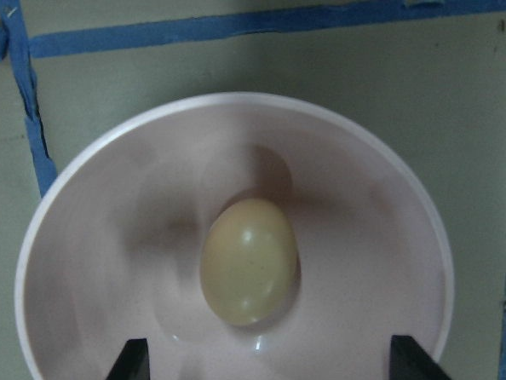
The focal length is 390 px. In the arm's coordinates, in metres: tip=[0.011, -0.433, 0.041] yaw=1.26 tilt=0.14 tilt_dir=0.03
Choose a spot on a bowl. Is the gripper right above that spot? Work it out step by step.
Bowl: pixel (107, 276)
Spot straight below the gripper: (256, 299)
Error right in the image ~ -0.067 m
Error up in the image ~ 0.025 m
Image right, in the arm's axes = (cos(yaw), sin(yaw)) = (cos(1.26), sin(1.26)) = (0.306, 0.952)
Image up, in the arm's axes = (-sin(yaw), cos(yaw)) = (-0.952, 0.306)
Move = error right * image right + error up * image up = -0.067 * (0.306, 0.952) + 0.025 * (-0.952, 0.306) = (-0.044, -0.056) m
New position = tip + move = (0.011, -0.433) + (-0.044, -0.056) = (-0.033, -0.489) m
Length of the move = sqrt((-0.044)**2 + (-0.056)**2) = 0.071 m
Lined up (within 0.02 m)? 0.071 >= 0.02, so no
